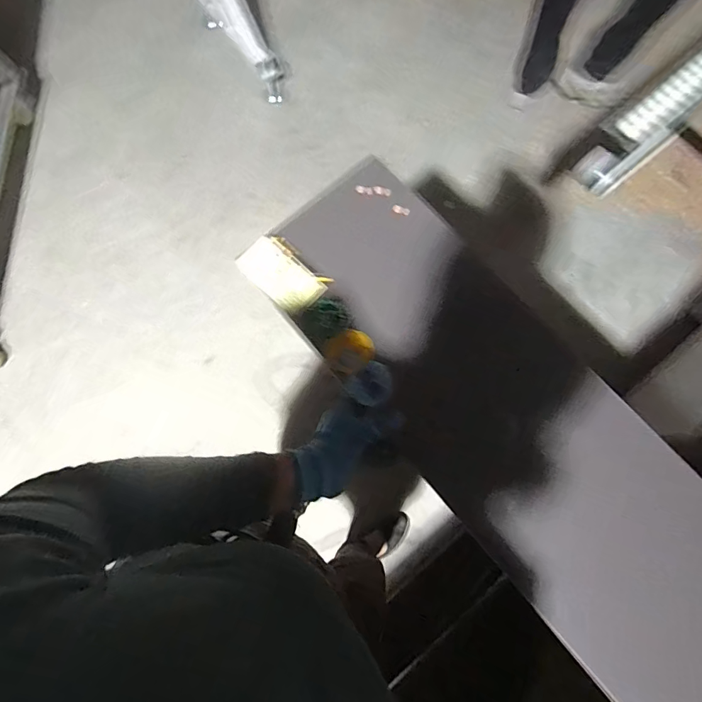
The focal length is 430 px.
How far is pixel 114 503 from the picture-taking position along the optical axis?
1.185 feet

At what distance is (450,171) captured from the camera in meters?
1.73

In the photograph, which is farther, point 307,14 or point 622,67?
point 307,14

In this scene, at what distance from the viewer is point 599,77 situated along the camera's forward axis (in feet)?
5.32

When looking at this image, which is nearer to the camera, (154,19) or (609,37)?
(609,37)

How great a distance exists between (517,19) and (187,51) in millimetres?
1359

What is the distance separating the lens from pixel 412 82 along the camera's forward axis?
1.74 meters

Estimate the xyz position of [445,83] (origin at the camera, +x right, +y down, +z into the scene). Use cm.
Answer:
(38.2, -108.1, 172.5)

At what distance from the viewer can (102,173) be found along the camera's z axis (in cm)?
166.3

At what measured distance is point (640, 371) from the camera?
1.40 metres

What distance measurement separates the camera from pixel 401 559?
1.34 meters

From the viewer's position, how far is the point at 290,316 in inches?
21.27

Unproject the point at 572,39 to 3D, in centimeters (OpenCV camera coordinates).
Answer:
(84.0, -118.0, 161.8)

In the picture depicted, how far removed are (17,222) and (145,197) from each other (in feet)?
1.61

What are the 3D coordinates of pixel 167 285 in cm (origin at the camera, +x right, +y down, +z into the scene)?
(-68.3, -24.2, 159.0)

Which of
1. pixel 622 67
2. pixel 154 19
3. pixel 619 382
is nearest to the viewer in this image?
pixel 619 382

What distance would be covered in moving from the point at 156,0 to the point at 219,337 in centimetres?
141.2

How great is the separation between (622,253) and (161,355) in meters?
1.67

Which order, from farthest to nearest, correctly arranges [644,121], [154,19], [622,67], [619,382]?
[154,19]
[622,67]
[619,382]
[644,121]

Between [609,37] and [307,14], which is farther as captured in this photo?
[307,14]

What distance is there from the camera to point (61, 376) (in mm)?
1529

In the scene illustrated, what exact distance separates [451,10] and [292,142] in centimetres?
95.7

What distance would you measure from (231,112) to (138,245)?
66.9 centimetres
